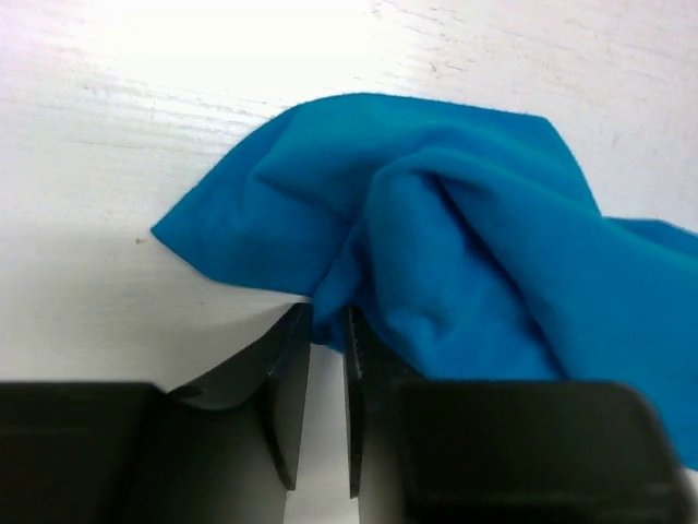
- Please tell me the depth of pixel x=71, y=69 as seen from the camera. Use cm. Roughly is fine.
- 12cm
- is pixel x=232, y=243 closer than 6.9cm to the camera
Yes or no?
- no
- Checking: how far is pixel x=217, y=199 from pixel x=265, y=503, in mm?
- 86mm
